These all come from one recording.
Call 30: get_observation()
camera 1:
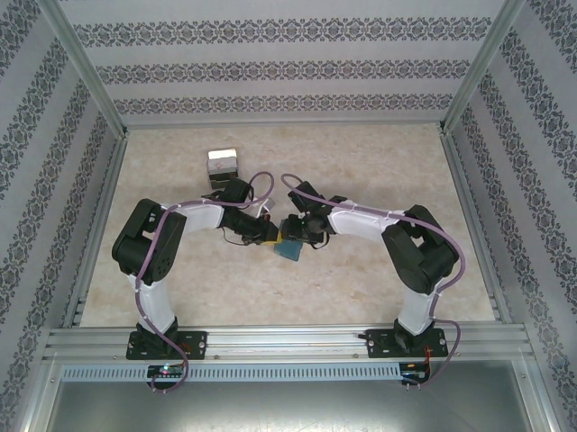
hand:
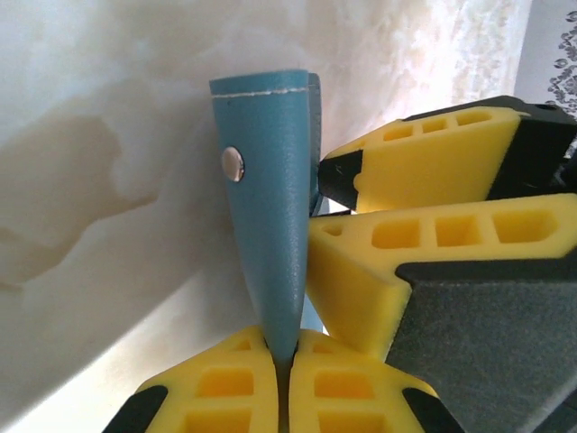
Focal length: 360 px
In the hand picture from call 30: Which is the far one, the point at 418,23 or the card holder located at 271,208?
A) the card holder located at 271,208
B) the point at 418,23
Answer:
B
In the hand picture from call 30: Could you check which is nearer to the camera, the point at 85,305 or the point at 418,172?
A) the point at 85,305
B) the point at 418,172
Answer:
A
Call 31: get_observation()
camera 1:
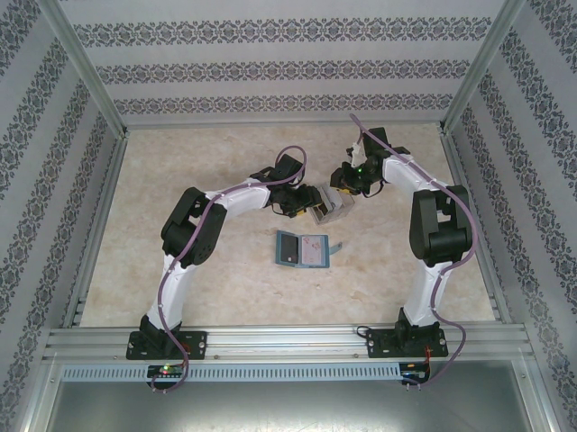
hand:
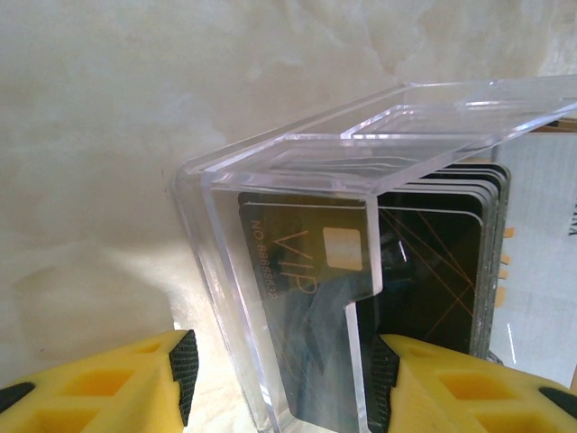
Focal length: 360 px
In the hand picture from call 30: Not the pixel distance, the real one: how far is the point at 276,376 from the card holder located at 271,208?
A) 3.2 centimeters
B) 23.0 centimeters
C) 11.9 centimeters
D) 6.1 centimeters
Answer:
A
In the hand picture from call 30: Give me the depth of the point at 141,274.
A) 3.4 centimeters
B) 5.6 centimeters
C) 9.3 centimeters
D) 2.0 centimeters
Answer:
C
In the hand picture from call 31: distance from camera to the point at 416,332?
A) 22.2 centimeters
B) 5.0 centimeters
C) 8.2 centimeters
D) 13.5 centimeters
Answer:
C
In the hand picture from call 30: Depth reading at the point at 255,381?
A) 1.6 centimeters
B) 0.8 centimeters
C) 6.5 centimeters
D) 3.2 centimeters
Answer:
C
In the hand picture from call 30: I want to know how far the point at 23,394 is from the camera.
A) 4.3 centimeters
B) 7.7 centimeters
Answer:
B
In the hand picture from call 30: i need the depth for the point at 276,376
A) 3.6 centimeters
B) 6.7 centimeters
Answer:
B
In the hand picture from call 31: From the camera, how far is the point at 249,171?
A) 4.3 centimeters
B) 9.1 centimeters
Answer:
B
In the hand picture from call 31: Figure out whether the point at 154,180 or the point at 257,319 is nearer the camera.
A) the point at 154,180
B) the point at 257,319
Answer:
A
